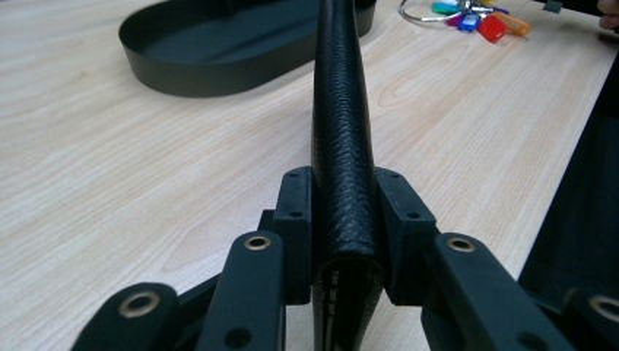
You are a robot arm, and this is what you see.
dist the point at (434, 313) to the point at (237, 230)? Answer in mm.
About 130 millimeters.
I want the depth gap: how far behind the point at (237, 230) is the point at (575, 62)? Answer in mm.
About 165 millimeters further away.
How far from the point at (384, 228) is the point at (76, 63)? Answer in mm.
Looks like 339 millimeters.
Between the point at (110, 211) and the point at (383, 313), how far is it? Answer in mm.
Somewhere around 162 millimeters.
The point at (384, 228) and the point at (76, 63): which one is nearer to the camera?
The point at (384, 228).
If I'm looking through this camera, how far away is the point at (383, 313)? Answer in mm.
It's 152 millimeters away.
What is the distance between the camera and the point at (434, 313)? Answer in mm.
Its depth is about 70 millimeters.
